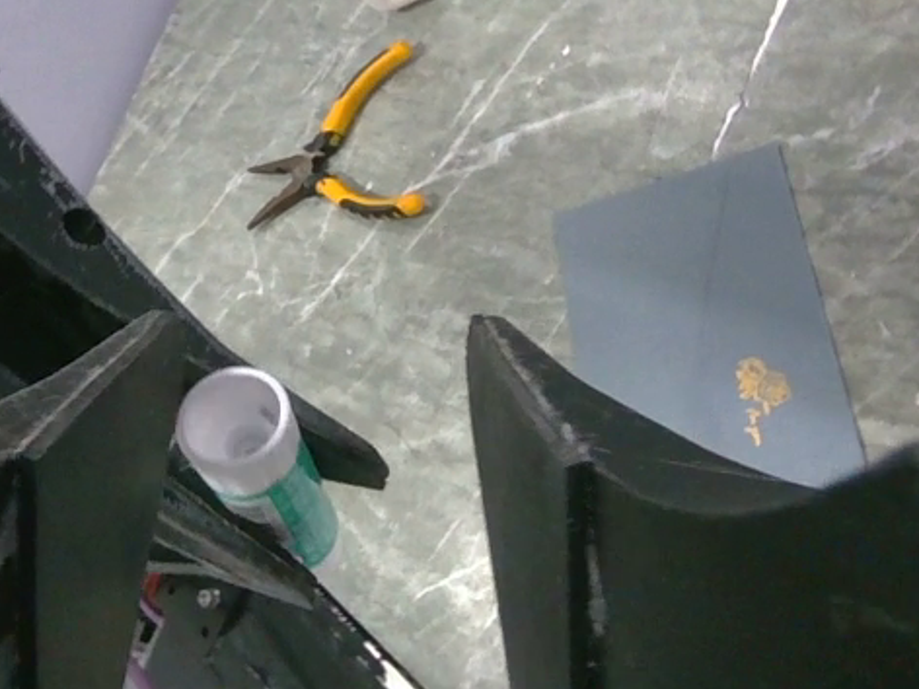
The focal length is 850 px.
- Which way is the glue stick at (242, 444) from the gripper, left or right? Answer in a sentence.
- To center on the glue stick at (242, 444), the arm must translate left.
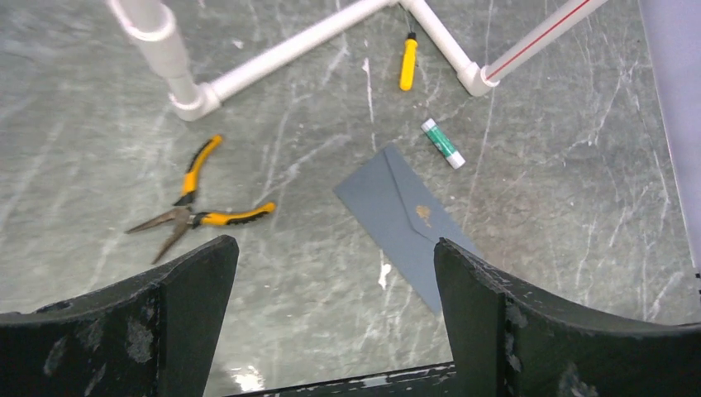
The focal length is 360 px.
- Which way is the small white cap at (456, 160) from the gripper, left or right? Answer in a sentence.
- To center on the small white cap at (456, 160), the arm must translate right.
